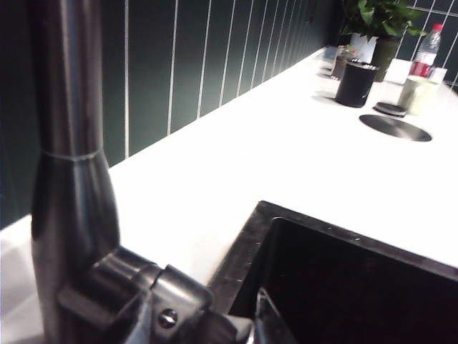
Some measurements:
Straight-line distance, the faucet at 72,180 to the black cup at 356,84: 31.5in.
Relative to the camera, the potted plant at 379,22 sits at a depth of 56.1in.
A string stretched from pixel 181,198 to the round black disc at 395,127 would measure 23.9in.
